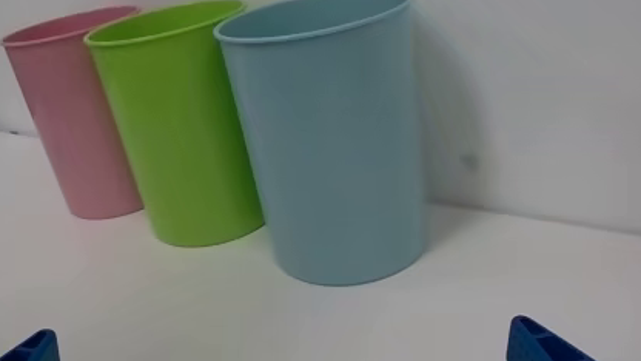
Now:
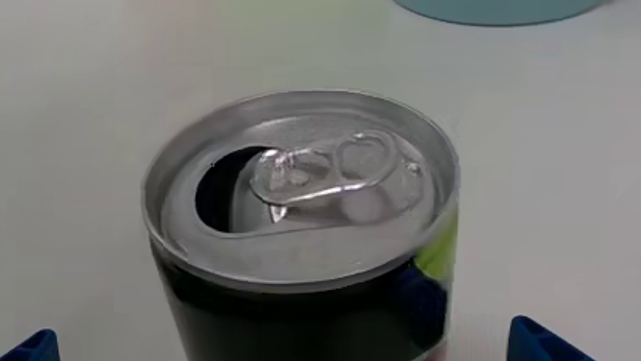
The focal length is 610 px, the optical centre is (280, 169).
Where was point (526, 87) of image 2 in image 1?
[353, 347]
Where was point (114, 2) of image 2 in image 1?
[67, 276]
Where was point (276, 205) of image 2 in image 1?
out of view
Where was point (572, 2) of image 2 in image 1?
[392, 262]
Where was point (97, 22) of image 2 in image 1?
[55, 300]
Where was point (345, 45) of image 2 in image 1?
[236, 314]
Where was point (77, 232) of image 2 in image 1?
out of view
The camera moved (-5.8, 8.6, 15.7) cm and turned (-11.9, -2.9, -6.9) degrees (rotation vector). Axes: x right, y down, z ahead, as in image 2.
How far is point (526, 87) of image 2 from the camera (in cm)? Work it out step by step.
Match in image 1: (353, 347)
Lens distortion: small
Without the rotation = (353, 347) rotated by (11.9, 2.9, 6.9) degrees = (367, 226)
Disparity in x = 367 − 526 = -159 px
Pixels from centre = 367 − 280 = 87 px
Depth = (focal length × move right − pixels from centre × move ahead) / disparity = (610 × (-5.8) − 87 × 15.7) / (-159) = (-3538 − 1365.9) / (-159) = -4903.9 / (-159) = 30.8 cm
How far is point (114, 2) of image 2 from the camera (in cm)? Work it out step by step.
Match in image 1: (67, 276)
Lens distortion: small
Without the rotation = (67, 276) rotated by (11.9, 2.9, 6.9) degrees = (100, 124)
Disparity in y = 124 − 2 = 122 px
Pixels from centre = 124 − 169 = -45 px
Depth = (focal length × move down − pixels from centre × move ahead) / disparity = (610 × 8.6 − (-45) × 15.7) / 122 = (5246 − (-706.5)) / 122 = 5952.5 / 122 = 48.8 cm
